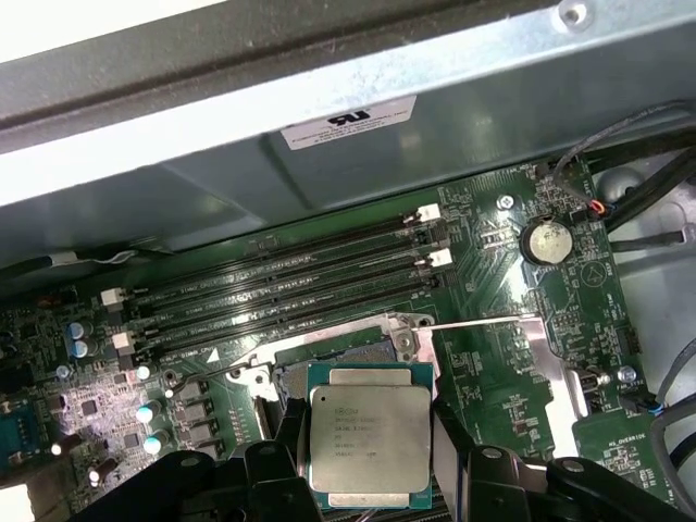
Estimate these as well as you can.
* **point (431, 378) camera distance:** 15.5 cm
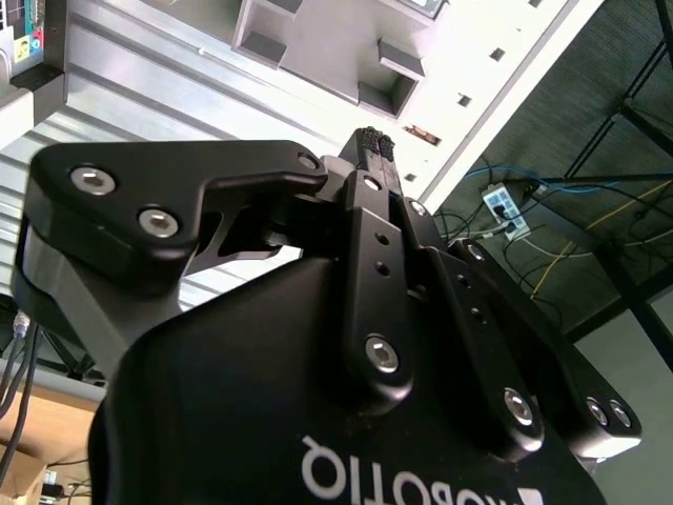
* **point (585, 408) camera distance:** 9.2 cm
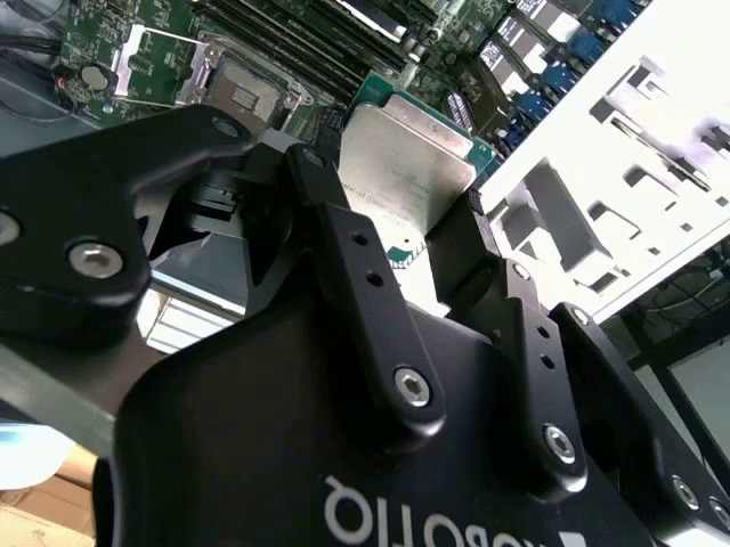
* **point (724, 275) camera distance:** 114.0 cm
